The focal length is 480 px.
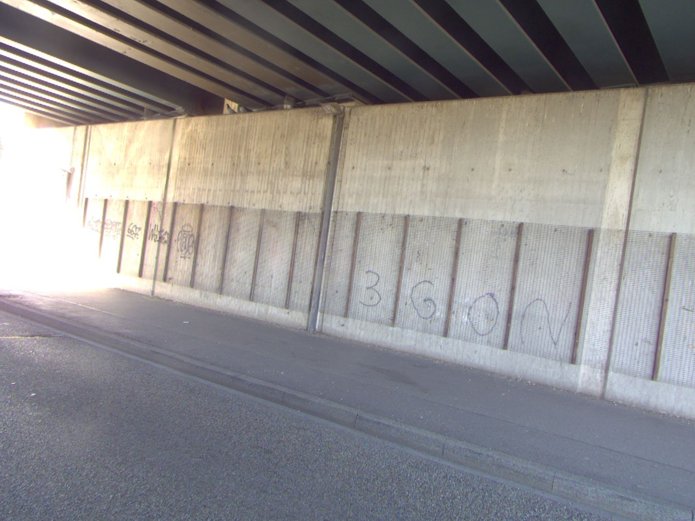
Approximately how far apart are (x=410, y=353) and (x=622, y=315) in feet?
11.5

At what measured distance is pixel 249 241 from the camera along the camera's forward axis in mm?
11218

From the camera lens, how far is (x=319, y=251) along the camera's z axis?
9999 mm

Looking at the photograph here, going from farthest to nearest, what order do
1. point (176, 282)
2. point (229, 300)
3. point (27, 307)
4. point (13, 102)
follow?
1. point (13, 102)
2. point (176, 282)
3. point (229, 300)
4. point (27, 307)

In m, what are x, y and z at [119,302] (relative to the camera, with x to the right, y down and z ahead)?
(-5.23, 0.93, 11.46)

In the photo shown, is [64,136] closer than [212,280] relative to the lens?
No

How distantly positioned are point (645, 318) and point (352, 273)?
508cm

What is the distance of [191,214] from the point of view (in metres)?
12.5

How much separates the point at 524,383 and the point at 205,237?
8.21 m

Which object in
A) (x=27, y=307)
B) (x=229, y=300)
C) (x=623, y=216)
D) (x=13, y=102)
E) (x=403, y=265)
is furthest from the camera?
(x=13, y=102)

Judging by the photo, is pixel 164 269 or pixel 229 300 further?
pixel 164 269

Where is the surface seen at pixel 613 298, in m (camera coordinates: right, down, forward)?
(3.94, 0.55, 6.95)

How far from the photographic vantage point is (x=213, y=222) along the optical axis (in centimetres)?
1198

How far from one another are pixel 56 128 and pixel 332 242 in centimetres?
1207

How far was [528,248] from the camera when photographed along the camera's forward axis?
7.64m

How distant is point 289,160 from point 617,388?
7614mm

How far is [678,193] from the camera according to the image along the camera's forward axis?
656 cm

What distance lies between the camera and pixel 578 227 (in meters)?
7.25

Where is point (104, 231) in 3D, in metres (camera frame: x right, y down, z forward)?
(-7.07, -0.79, 14.66)

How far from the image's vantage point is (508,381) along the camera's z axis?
732 cm

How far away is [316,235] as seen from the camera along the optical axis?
10115 mm

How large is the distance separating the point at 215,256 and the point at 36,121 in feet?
37.8

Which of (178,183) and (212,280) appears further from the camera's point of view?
(178,183)
